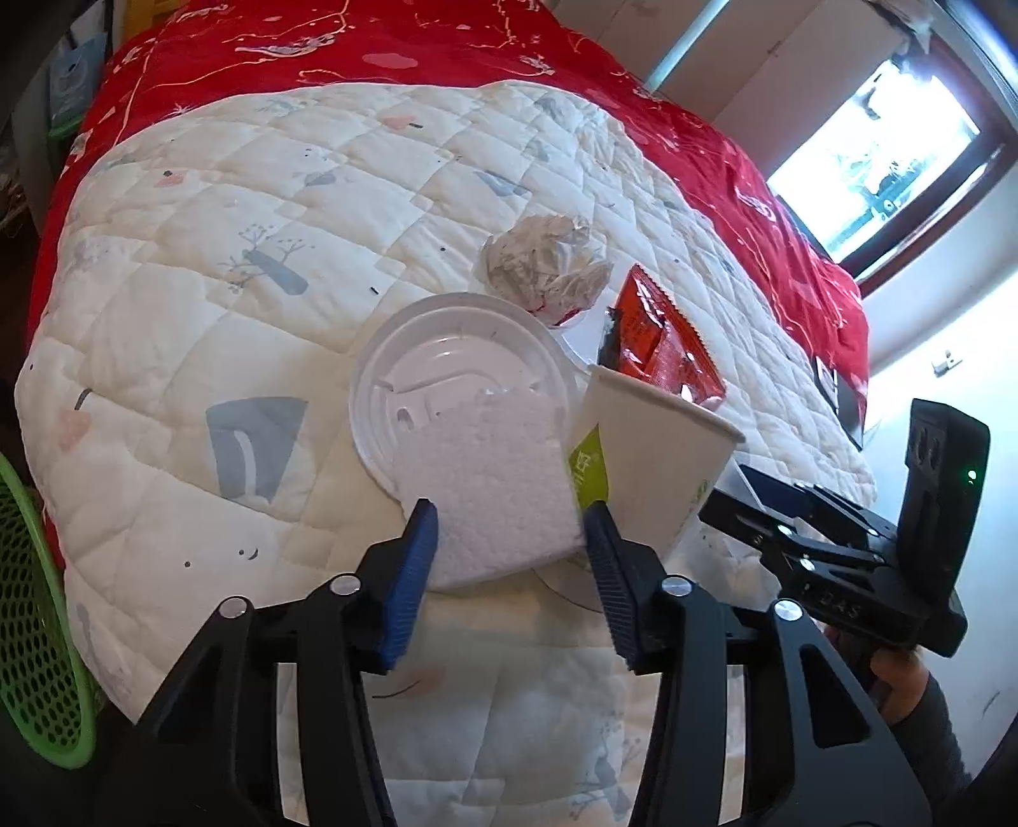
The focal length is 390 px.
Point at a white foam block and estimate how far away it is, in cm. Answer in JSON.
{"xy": [493, 490], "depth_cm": 12.0}
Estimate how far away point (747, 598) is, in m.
0.192
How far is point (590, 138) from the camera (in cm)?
46.1
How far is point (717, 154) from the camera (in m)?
0.842
